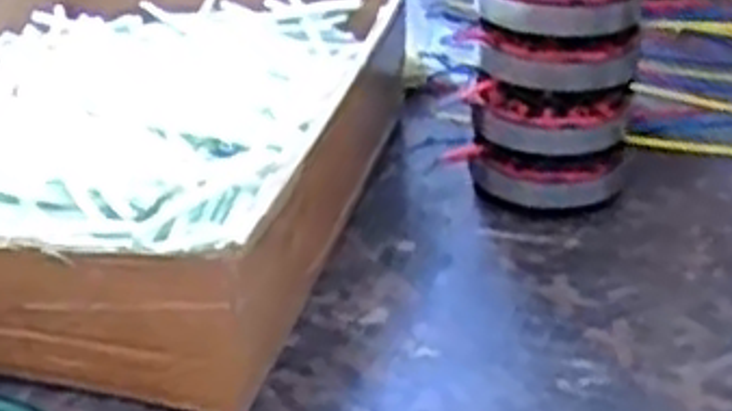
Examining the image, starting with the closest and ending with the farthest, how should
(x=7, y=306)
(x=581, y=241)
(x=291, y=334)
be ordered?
(x=7, y=306)
(x=291, y=334)
(x=581, y=241)

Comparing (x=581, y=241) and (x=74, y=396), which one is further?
(x=581, y=241)

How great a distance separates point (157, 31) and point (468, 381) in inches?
12.89

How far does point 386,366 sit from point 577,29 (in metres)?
0.207

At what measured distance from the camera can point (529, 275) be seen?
2.200 feet

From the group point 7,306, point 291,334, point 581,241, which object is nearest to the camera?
point 7,306

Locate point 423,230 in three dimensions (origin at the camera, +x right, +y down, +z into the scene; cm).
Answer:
(3.1, 1.3, 70.3)

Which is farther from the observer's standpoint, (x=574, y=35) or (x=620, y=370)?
(x=574, y=35)

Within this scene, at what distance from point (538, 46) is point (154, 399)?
10.62 inches

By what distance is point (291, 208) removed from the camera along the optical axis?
580 millimetres

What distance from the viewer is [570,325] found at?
630mm

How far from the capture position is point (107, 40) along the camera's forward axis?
0.759m

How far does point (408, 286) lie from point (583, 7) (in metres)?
0.169

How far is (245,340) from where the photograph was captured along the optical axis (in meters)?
0.556

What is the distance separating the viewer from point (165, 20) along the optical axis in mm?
805

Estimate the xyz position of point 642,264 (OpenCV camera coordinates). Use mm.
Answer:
(142, 31, 674)

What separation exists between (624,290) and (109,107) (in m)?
0.274

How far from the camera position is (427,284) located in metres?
0.657

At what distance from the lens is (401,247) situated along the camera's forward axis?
685mm

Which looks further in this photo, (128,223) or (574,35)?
(574,35)

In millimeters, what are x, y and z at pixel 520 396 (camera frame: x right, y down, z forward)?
(69, 85, 583)

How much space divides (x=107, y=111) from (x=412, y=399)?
0.675ft

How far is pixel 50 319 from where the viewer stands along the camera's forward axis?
55.7 centimetres
